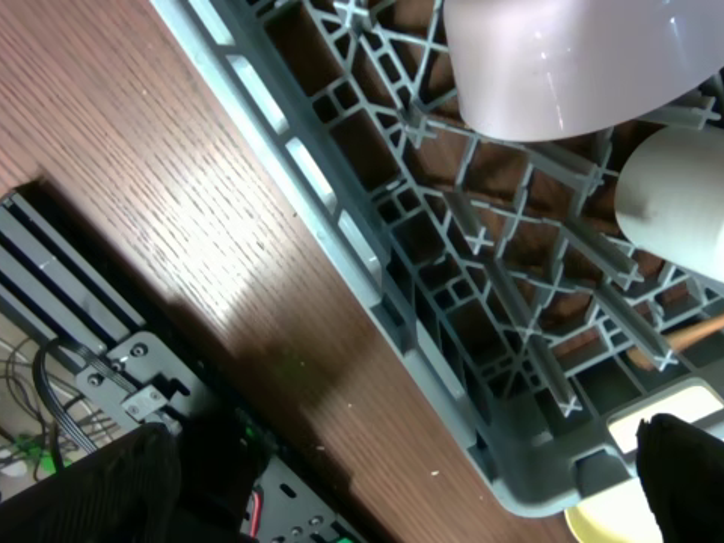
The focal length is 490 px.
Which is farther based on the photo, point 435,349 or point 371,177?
point 371,177

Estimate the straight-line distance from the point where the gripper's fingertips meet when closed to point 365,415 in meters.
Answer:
0.28

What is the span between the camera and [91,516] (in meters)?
0.07

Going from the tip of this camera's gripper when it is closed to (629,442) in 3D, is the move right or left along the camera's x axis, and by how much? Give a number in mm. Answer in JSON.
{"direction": "right", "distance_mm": 41}

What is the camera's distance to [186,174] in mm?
302

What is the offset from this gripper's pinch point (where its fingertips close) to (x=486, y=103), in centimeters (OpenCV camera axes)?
(4.1, -9.8, 8.8)

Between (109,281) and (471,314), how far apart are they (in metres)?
0.23

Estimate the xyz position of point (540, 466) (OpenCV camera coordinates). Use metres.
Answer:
(0.107, 0.116, 0.283)

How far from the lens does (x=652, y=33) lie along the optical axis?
0.14 metres

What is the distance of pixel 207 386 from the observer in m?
0.33

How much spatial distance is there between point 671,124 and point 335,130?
0.582ft

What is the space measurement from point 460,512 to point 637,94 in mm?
358

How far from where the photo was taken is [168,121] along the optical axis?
0.954 ft

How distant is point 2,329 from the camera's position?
1.094 feet

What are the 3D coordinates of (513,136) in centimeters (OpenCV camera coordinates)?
(5.7, -5.0, 17.9)

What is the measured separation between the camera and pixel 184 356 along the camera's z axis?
326mm

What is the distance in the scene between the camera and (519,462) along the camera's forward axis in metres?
0.29

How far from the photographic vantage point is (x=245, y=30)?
22.3cm

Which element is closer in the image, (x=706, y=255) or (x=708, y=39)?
(x=708, y=39)

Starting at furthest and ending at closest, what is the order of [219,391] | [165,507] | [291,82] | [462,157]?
1. [219,391]
2. [462,157]
3. [291,82]
4. [165,507]

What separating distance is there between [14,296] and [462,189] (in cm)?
28.1

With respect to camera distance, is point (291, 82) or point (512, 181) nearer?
point (291, 82)

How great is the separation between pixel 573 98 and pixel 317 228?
10.7cm

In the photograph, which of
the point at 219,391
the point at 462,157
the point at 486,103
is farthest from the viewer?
the point at 219,391

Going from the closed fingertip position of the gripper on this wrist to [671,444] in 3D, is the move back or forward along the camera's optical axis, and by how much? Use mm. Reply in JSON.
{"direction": "back", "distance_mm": 21}

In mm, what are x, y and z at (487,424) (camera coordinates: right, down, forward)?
(76, 92, 290)

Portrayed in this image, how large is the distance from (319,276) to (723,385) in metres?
0.25
